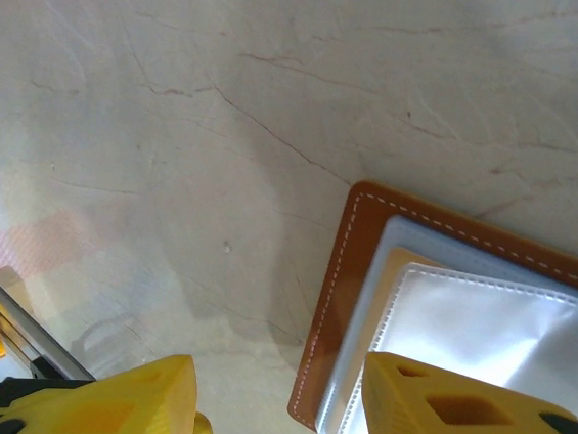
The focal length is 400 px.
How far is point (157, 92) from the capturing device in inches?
6.16

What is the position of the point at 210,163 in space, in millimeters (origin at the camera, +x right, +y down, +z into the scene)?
(-30, -20, 151)

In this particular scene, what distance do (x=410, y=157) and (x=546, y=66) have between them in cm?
3.4

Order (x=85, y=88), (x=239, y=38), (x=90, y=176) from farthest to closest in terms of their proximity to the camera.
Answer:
(x=90, y=176)
(x=85, y=88)
(x=239, y=38)

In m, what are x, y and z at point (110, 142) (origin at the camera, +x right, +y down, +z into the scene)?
(-0.084, -0.035, 0.185)

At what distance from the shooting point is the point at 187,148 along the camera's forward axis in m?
0.156

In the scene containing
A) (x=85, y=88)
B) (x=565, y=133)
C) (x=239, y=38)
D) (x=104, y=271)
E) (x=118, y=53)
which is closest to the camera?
(x=565, y=133)

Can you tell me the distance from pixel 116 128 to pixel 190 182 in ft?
0.165

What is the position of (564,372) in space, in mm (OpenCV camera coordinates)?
(63, 36, 94)

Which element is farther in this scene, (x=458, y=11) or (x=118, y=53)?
(x=118, y=53)

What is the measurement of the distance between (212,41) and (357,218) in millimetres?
76

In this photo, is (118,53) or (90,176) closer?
(118,53)

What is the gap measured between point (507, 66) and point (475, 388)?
0.067 metres

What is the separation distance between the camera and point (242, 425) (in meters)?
0.197

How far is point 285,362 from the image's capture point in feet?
0.534

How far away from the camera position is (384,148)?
111 millimetres

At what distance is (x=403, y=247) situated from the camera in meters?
0.108

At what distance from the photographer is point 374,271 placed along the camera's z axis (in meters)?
0.116

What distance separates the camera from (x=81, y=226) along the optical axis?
23.1cm

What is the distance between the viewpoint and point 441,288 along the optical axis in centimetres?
10.3

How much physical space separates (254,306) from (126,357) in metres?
0.140

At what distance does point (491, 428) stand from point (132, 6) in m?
0.168

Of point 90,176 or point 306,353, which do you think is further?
point 90,176
